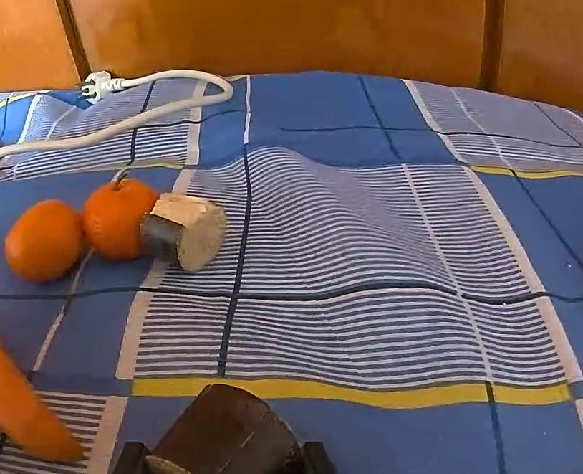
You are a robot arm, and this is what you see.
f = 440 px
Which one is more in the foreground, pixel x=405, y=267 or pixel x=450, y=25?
Pixel x=405, y=267, I think.
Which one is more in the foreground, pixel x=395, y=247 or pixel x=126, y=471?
Pixel x=126, y=471, I think.
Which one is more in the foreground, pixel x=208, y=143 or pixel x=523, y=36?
Pixel x=208, y=143, I think.
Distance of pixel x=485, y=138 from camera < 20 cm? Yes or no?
no
